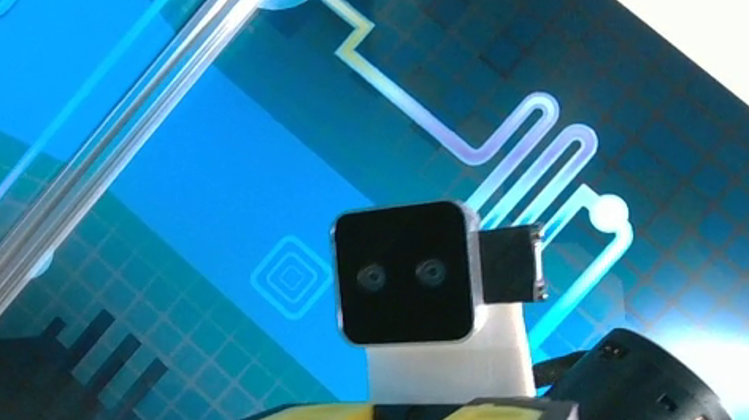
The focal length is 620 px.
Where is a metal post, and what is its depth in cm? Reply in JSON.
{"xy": [91, 171], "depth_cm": 69.5}
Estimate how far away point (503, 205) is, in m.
0.671
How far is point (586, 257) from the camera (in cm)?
66.2
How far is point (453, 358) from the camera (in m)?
0.180
